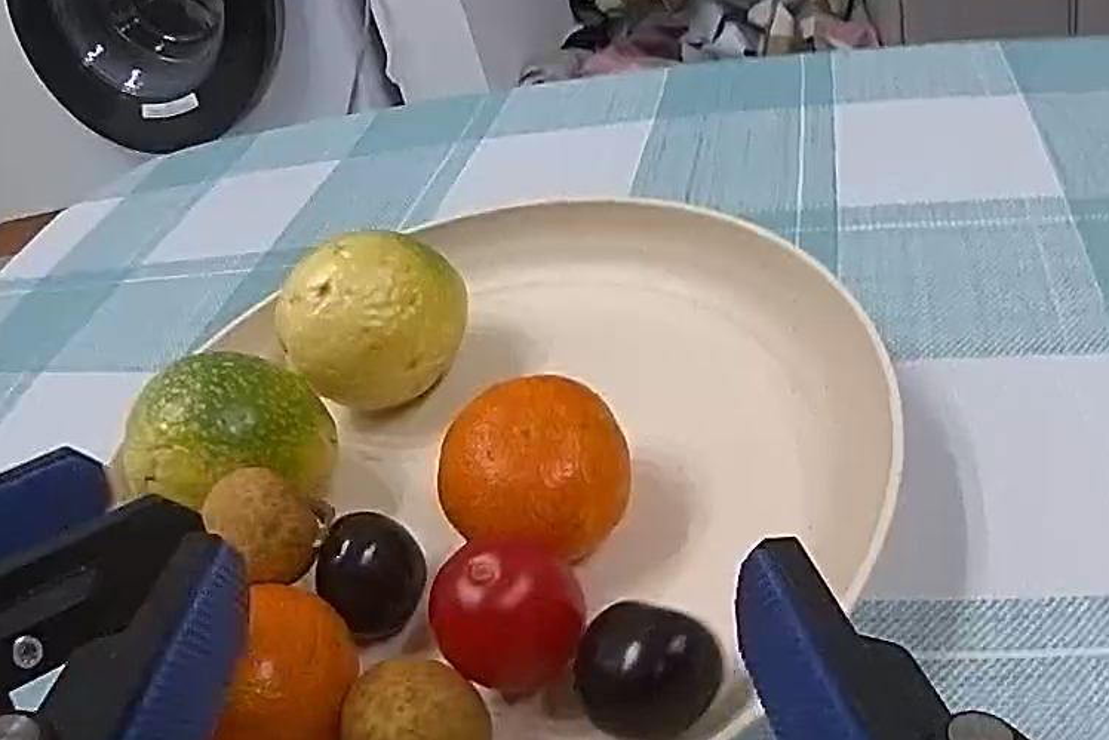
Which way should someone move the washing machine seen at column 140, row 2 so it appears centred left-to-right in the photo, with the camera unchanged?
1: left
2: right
2
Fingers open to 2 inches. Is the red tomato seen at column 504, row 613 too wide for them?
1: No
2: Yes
1
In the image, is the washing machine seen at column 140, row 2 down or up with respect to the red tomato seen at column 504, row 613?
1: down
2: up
2
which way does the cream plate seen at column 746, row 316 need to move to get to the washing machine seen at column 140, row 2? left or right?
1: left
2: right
1
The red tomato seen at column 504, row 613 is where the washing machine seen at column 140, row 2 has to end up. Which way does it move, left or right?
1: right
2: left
1
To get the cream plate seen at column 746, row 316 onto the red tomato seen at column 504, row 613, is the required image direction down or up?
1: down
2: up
1
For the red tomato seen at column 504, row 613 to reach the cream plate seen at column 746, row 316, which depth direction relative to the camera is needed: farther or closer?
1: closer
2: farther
2
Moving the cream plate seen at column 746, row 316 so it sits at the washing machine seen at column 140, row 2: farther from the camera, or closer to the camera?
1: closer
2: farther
2
